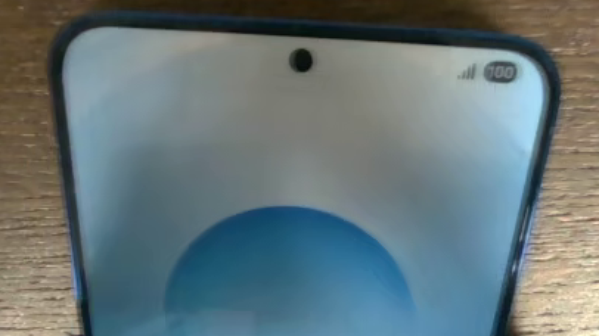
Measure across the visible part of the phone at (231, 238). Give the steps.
Physical span ≈ 7.3 cm
Opposite edges: (71, 238), (525, 238)
Span in pixels = 525 - 71 = 454 px
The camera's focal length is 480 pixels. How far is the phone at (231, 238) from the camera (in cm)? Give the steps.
Depth = focal length × physical span / span in pixels = 480 × 7.3 / 454 = 7.7 cm
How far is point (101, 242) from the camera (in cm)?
7.7
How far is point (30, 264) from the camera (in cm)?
9.3
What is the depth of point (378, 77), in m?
0.07
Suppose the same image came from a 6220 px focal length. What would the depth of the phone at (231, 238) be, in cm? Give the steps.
Depth = focal length × physical span / span in pixels = 6220 × 7.3 / 454 = 100.0 cm
